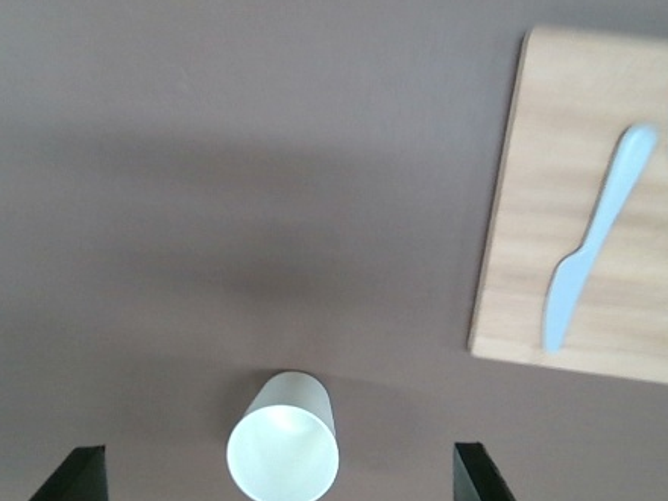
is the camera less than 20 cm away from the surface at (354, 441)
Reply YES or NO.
NO
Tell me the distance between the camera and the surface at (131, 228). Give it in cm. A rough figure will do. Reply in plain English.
Close to 45 cm.
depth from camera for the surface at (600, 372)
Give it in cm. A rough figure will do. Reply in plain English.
The depth is 45 cm.
